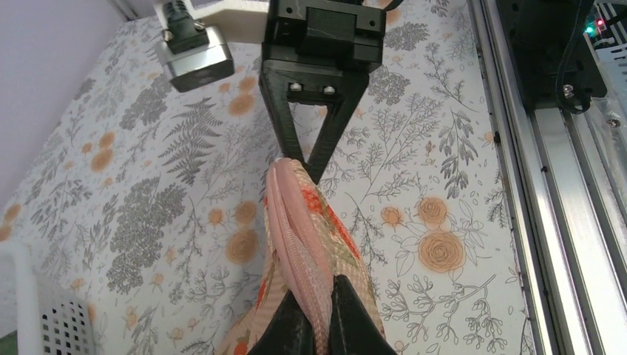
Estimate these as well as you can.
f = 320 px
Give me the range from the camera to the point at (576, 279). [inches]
9.9 inches.
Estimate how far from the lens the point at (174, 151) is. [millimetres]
455 millimetres.
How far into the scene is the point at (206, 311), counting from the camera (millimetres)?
324 millimetres.
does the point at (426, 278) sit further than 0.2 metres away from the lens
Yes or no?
Yes.
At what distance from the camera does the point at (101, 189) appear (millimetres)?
459 millimetres.
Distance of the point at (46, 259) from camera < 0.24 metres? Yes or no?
No.
